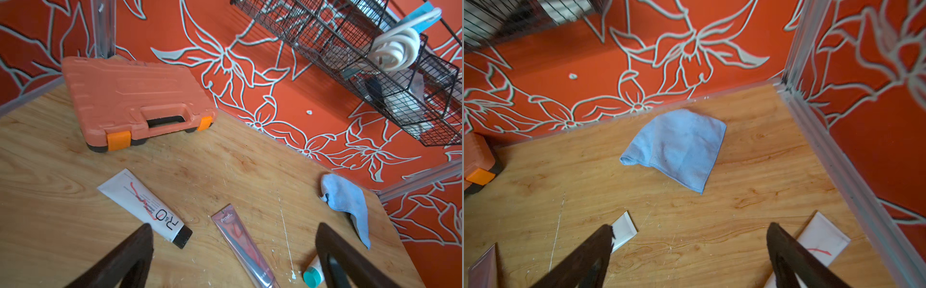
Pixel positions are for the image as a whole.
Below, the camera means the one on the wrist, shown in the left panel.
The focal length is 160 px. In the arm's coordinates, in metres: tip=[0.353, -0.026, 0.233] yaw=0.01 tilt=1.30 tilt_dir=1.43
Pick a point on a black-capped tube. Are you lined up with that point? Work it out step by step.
Black-capped tube: pixel (146, 206)
Where the gripper would land if it went straight down: (160, 280)
Error right in the picture: about -0.049 m
Error up in the picture: about 0.081 m
Picture right, in the arm's axes = (cos(yaw), sin(yaw)) = (cos(0.01), sin(0.01)) = (1.000, 0.010)
Picture up, in the arm's axes = (-sin(yaw), cos(yaw)) = (-0.010, 1.000)
Move = error right * picture right + error up * picture up = -0.049 * (1.000, 0.010) + 0.081 * (-0.010, 1.000) = (-0.050, 0.081) m
New position = tip + move = (0.353, -0.026) + (-0.050, 0.081) = (0.303, 0.055) m
Length of the move = sqrt((-0.050)^2 + 0.081^2) = 0.095 m
Lined up (within 0.02 m)? 0.095 >= 0.02, so no
